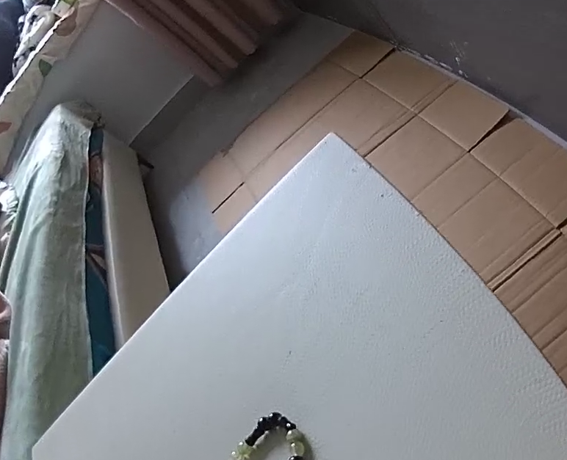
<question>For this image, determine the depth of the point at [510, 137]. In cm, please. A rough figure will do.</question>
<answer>75</answer>
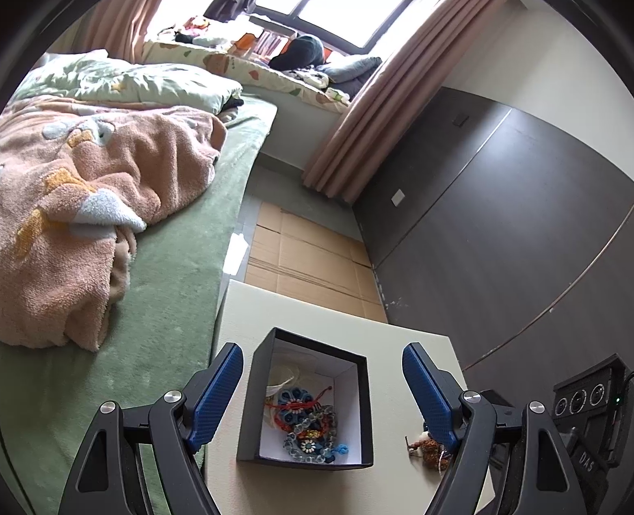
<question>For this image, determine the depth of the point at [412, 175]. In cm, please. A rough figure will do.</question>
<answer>131</answer>
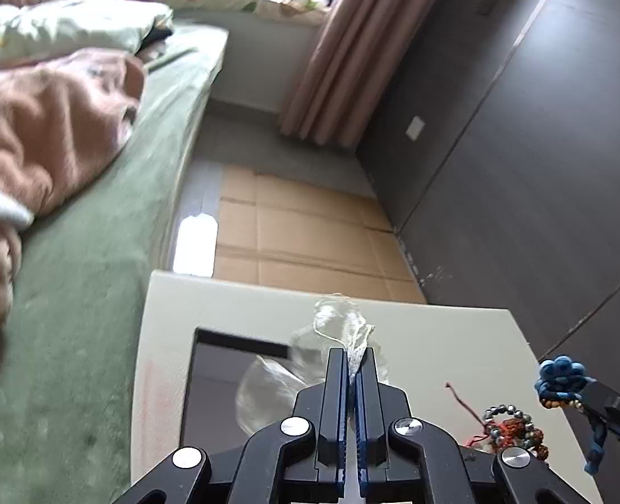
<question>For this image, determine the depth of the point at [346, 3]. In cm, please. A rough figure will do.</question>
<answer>116</answer>
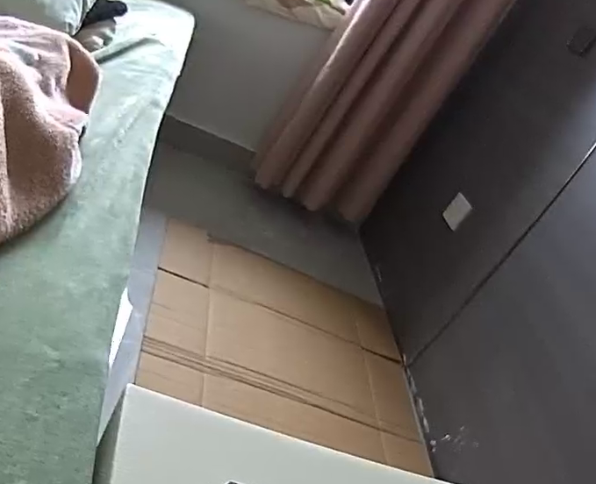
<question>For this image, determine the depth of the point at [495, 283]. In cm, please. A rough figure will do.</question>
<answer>119</answer>
